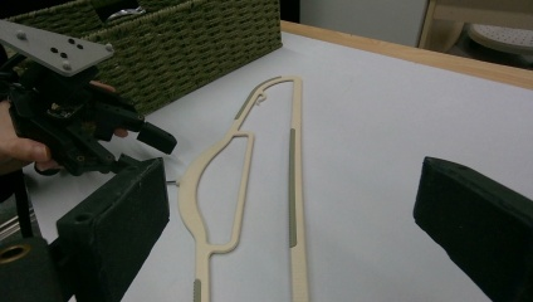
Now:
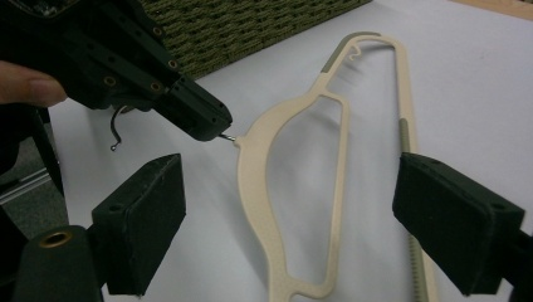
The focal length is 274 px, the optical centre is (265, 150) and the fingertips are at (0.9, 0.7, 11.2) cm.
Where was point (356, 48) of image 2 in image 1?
[262, 94]
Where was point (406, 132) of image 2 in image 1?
[293, 136]
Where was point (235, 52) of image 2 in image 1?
[175, 92]
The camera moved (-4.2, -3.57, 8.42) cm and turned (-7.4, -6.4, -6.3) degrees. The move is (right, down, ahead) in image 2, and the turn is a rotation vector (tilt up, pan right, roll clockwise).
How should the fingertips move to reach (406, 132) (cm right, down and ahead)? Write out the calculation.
Same point in image 1: (293, 136)
Lens distortion: small
Without the rotation = (293, 136) rotated by (7.4, 6.4, 6.3) degrees = (328, 105)
Shift in x = 328 - 406 = -78 px
Pixels from centre = 328 - 265 = 63 px
Depth = (focal length * move right - pixels from centre * move ahead) / shift = (274 * (-4.2) - 63 * 8.42) / (-78) = (-1150.8 - 530.46) / (-78) = -1681.26 / (-78) = 21.6 cm
Right of the camera = (x - centre x) * depth / focal length = (406 - 265) * 21.6 / 274 = 11.1 cm
Down from the camera = (y - centre y) * depth / focal length = (132 - 150) * 21.6 / 274 = -1.4 cm
Offset = (right, down, depth) - fingertips = (11.1, -1.4, 21.6) - (0.9, 0.7, 11.2) = (10.2, -2.1, 10.4) cm
Between the fingers? no
